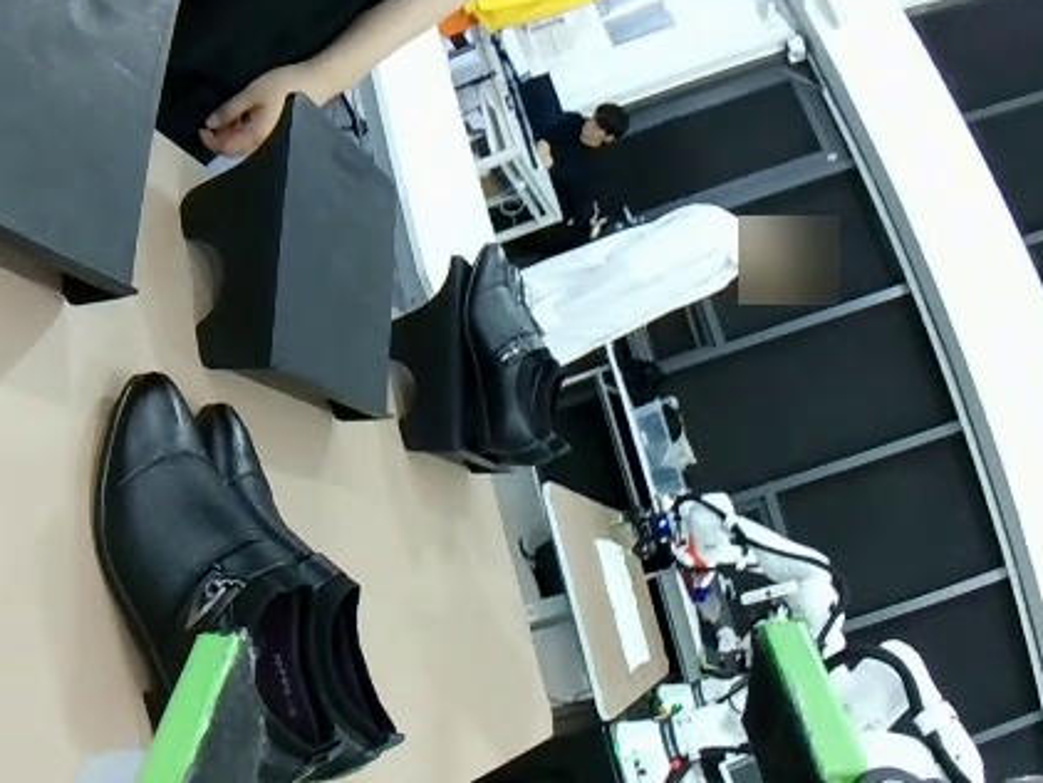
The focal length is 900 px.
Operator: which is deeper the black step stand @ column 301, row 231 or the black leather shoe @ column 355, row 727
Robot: black step stand
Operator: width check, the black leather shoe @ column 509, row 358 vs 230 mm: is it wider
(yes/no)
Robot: no
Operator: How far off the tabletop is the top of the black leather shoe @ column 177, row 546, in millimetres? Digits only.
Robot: 82
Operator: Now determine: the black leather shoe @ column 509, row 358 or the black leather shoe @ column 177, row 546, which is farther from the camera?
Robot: black leather shoe @ column 509, row 358
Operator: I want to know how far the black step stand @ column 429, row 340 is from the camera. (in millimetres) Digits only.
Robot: 1057
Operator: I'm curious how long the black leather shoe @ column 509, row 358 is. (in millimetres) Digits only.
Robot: 258
